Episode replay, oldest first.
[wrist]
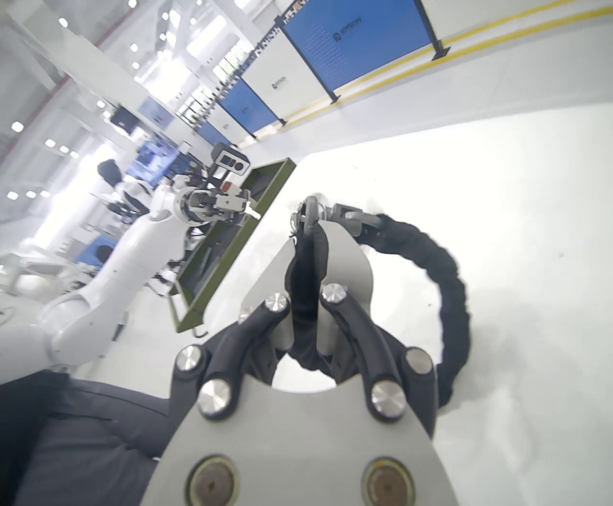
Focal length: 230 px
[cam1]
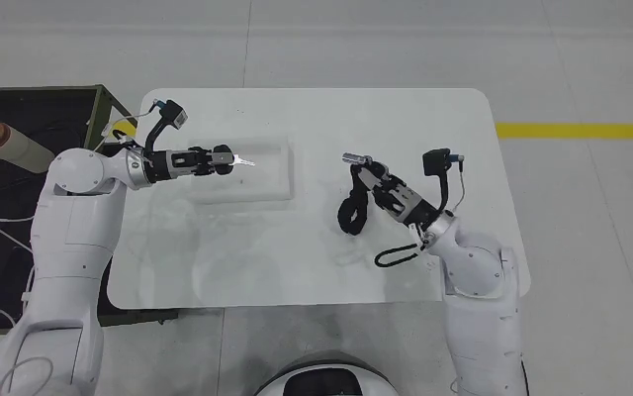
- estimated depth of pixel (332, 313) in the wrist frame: 8 centimetres
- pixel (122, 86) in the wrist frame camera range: 488 centimetres
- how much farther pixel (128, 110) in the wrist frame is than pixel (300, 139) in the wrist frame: 182 centimetres
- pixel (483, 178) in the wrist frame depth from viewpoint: 31 centimetres
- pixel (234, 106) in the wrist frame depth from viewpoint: 418 centimetres
